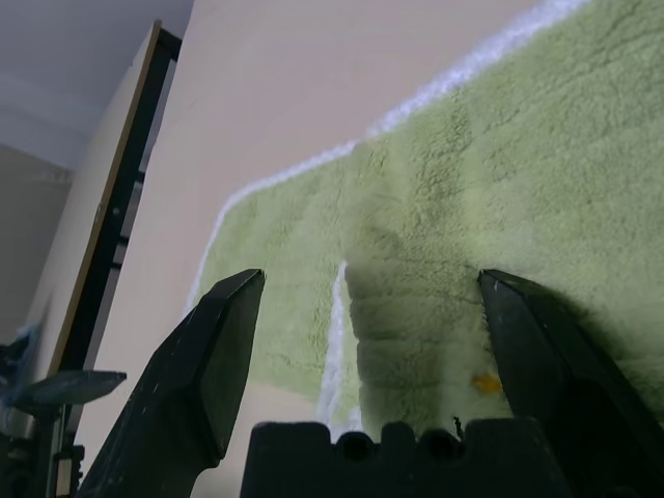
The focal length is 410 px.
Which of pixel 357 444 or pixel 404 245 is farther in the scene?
pixel 404 245

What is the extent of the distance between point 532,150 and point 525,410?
0.263ft

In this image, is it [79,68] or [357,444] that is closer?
[357,444]

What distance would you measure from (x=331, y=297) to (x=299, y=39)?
0.795ft

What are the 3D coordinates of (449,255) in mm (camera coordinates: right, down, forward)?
(42, 1, 140)

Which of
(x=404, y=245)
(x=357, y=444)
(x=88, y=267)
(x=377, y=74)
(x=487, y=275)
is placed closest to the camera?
(x=357, y=444)

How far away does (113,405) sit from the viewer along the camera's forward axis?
17.10 inches

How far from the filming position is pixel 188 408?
7.6 centimetres

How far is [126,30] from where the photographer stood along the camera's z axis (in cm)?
143.5

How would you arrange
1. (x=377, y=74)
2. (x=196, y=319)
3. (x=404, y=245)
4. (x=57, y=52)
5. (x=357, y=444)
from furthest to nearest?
(x=57, y=52)
(x=377, y=74)
(x=404, y=245)
(x=196, y=319)
(x=357, y=444)

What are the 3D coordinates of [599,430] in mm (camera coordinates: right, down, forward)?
(48, 31, 72)

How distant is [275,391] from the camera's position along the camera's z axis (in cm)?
22.2

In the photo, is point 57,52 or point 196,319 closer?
point 196,319

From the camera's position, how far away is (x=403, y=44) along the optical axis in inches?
8.68

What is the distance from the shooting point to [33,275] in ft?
5.792

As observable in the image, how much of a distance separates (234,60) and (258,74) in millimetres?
100

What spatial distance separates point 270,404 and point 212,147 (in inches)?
11.84

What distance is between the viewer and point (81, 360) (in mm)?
879

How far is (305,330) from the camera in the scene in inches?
7.94

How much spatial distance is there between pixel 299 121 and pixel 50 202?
2025 millimetres

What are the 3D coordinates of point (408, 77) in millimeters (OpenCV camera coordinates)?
(41, -89, 208)

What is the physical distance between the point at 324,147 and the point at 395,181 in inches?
3.60

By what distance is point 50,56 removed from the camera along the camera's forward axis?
148.2cm
